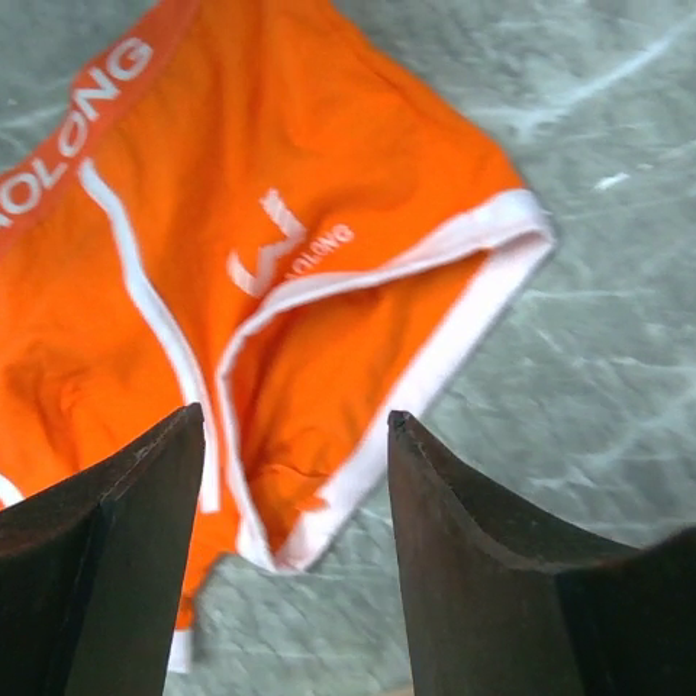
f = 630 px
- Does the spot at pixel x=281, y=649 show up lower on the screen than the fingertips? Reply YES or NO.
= YES.
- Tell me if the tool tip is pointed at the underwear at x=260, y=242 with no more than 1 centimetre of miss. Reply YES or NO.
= NO.
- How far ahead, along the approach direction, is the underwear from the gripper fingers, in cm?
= 10.3
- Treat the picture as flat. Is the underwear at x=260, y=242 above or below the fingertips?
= Above.
